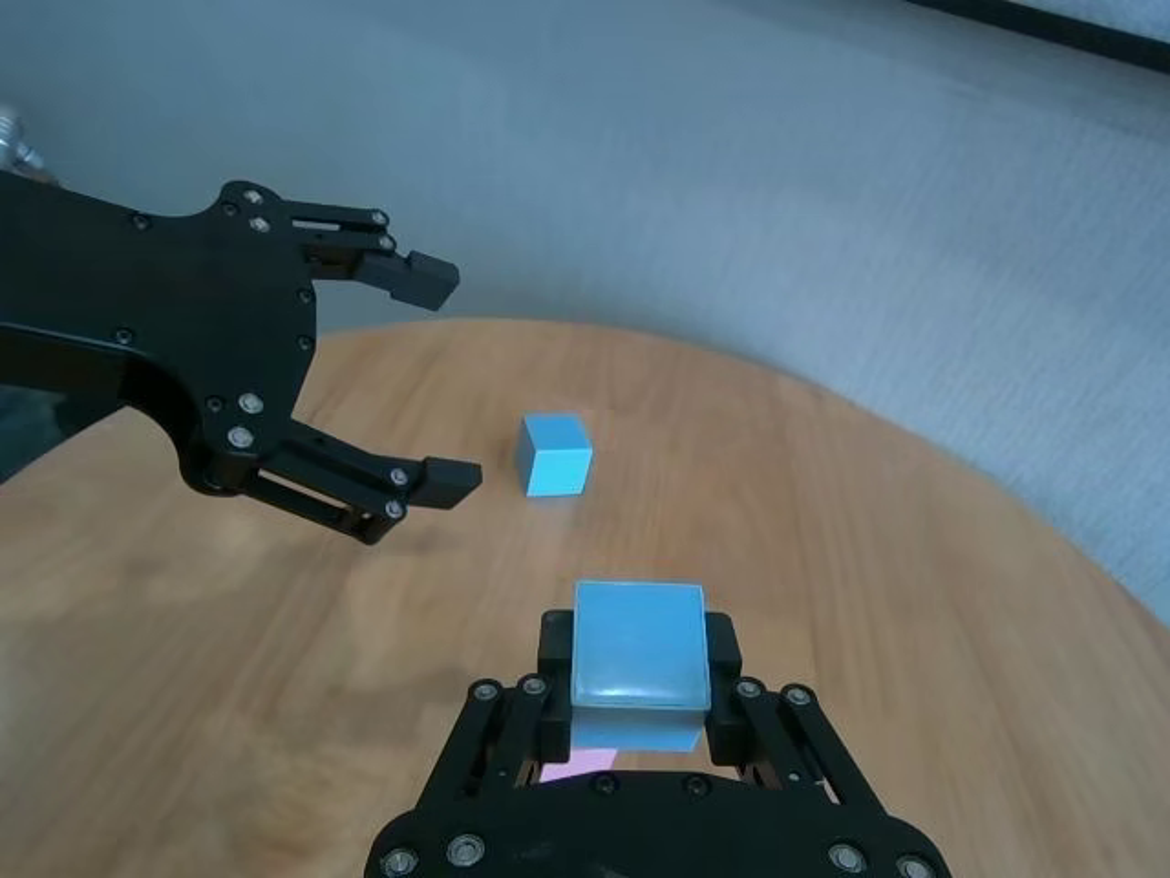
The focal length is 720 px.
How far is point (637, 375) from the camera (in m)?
0.487
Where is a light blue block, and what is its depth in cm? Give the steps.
Position in the image: (640, 686)
Edge pixels: (638, 748), (644, 582)
Size in the image = √((644 − 638)² + (748 − 582)²) = 166 px
Actual size ≈ 3.5 cm
Distance from the camera = focal length × actual size / size in the image = 720 × 3.5 / 166 = 15.2 cm
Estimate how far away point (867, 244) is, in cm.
47.3
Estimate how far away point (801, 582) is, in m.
0.362
